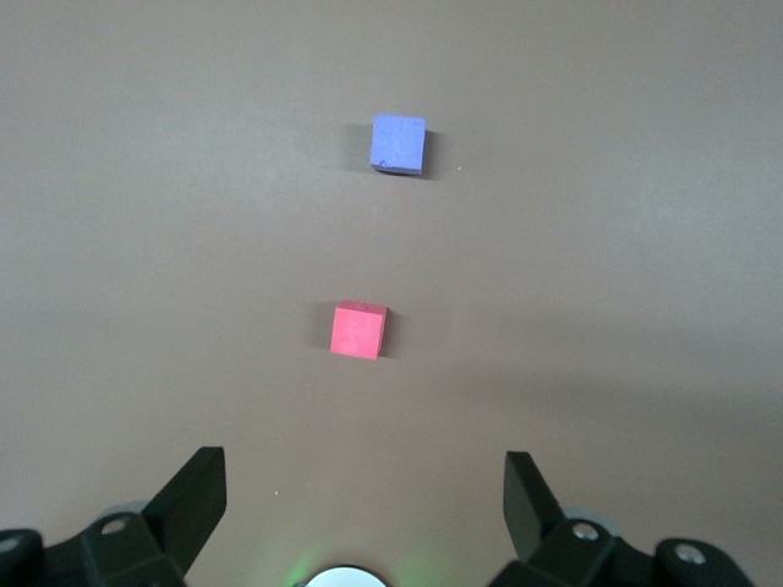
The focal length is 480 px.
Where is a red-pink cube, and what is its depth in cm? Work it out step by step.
Location: (357, 330)
Edges: (353, 356), (362, 302)
Span in pixels = √((362 − 353)² + (356 − 302)²) = 55 px
Real span ≈ 7.1 cm
Depth = focal length × real span / span in pixels = 480 × 7.1 / 55 = 62.0 cm
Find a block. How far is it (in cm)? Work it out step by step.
Location: (398, 135)
Edges: (395, 172), (400, 116)
Span in pixels = √((400 − 395)² + (172 − 116)²) = 56 px
Real span ≈ 6.4 cm
Depth = focal length × real span / span in pixels = 480 × 6.4 / 56 = 54.9 cm
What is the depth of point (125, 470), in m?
0.711
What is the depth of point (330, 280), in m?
0.649
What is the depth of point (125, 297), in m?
0.671
